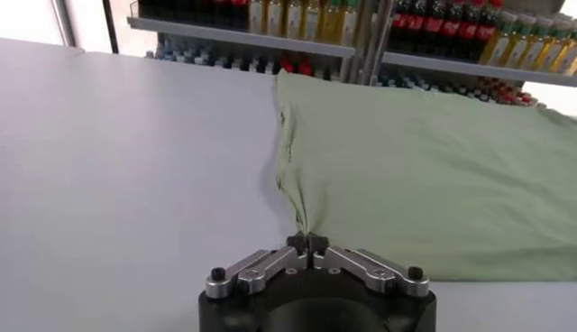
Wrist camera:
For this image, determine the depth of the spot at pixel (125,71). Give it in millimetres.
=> 457mm.
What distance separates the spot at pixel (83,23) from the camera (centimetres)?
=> 171.8cm.
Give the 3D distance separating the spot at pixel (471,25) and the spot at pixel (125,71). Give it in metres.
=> 0.984m.
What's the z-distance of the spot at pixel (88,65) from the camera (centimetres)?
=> 45.7cm.
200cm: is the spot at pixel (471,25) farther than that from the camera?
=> Nope.
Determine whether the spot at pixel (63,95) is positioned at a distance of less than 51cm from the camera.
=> Yep.
